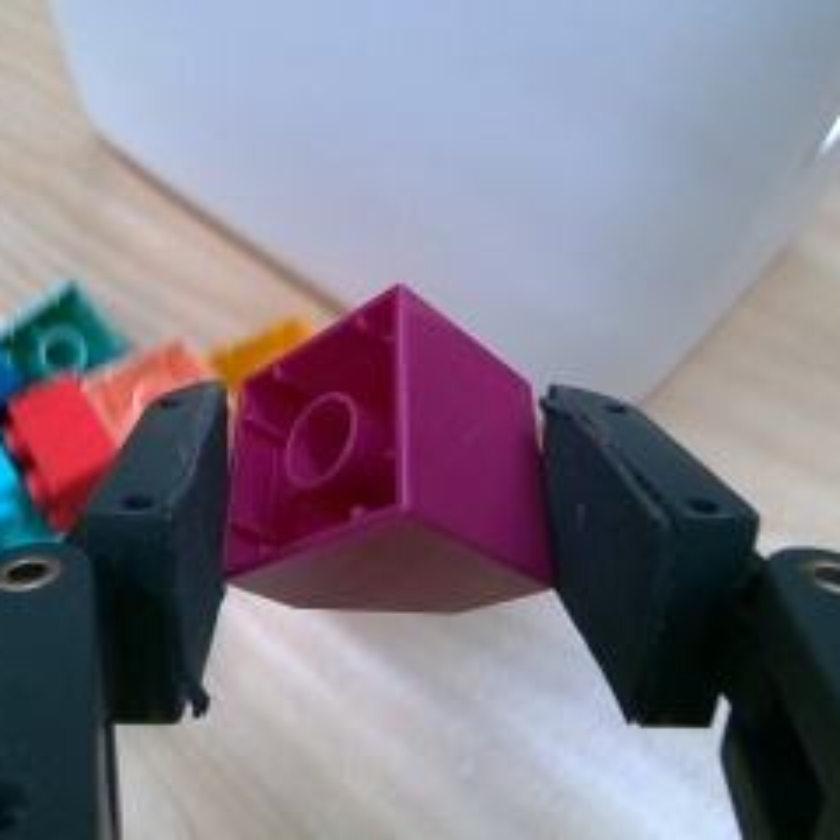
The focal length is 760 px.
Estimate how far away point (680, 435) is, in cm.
22.2
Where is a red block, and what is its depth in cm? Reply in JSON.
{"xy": [54, 432], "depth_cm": 18.8}
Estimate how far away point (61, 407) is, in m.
0.19
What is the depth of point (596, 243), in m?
0.16
